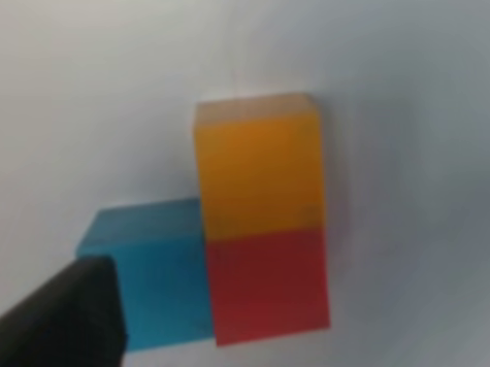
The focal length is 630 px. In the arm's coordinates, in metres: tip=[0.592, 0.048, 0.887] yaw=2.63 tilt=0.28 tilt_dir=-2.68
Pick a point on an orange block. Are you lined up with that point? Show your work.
Orange block: at (259, 151)
Spot straight below the gripper: (276, 171)
Offset right in the picture ≈ -0.005 m
Offset up in the picture ≈ 0.006 m
Picture right, in the arm's axes = (cos(yaw), sin(yaw)) = (cos(2.63), sin(2.63)) = (-0.872, 0.490)
Picture up, in the arm's axes = (-sin(yaw), cos(yaw)) = (-0.490, -0.872)
Move = offset right · picture right + offset up · picture up = -0.005 · (-0.872, 0.490) + 0.006 · (-0.490, -0.872) = (0.001, -0.008) m
Target = tip + move = (0.592, 0.048) + (0.001, -0.008) = (0.593, 0.040) m
Length of the move = √(0.001² + (-0.008)²) = 0.008 m
Lined up (within 0.02 m)? 0.008 < 0.02, so yes
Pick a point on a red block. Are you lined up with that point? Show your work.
Red block: at (268, 278)
Spot straight below the gripper: (276, 171)
Offset right in the picture ≈ -0.001 m
Offset up in the picture ≈ -0.036 m
Picture right, in the arm's axes = (cos(yaw), sin(yaw)) = (cos(2.63), sin(2.63)) = (-0.872, 0.490)
Picture up, in the arm's axes = (-sin(yaw), cos(yaw)) = (-0.490, -0.872)
Move = offset right · picture right + offset up · picture up = -0.001 · (-0.872, 0.490) + (-0.036) · (-0.490, -0.872) = (0.019, 0.031) m
Target = tip + move = (0.592, 0.048) + (0.019, 0.031) = (0.611, 0.079) m
Length of the move = √(0.019² + 0.031²) = 0.036 m
Lined up (within 0.02 m)? 0.036 ≥ 0.02, so no
